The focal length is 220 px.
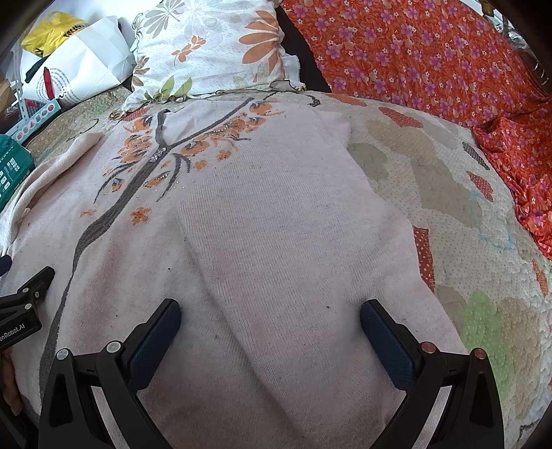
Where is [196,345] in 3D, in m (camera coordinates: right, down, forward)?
(-0.039, 0.059, 0.089)

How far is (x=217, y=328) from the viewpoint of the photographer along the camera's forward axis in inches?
3.71

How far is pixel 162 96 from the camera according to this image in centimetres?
38.0

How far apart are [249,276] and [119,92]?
2.767 ft

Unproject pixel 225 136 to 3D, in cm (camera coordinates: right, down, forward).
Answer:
(-5.7, -10.2, 22.9)

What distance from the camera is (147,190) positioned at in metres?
0.171

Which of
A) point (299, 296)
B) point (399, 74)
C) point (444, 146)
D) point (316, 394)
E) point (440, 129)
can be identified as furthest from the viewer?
point (399, 74)

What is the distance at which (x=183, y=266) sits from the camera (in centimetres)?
11.7

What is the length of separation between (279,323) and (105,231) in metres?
0.153

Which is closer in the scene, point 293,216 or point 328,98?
point 293,216

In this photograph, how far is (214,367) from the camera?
3.23 inches

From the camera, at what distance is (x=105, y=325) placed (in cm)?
8.9

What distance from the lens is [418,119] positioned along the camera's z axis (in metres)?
0.321

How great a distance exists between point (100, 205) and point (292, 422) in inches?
9.53

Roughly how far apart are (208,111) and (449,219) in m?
0.343

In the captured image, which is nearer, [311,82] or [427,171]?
[427,171]

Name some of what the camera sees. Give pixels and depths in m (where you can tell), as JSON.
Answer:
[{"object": "flowered pillow", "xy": [211, 49]}, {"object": "pale quilt", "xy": [450, 193], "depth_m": 0.190}, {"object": "orange flowered blanket", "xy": [432, 57]}]

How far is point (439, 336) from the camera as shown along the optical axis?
80 mm
